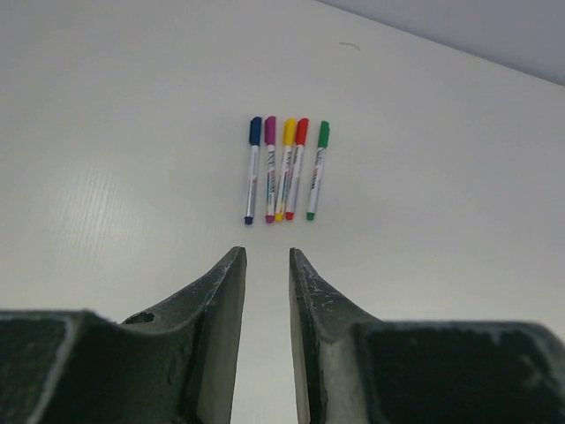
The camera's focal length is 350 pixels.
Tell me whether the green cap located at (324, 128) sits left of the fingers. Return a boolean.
False
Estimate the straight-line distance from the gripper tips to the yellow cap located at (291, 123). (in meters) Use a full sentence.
Measured at the fingertips, my distance to the yellow cap located at (291, 123) is 0.336 meters.
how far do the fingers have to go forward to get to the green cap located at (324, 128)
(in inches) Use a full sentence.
The forward offset of the green cap located at (324, 128) from the gripper's fingertips along the gripper's pointing direction is 12.2 inches.
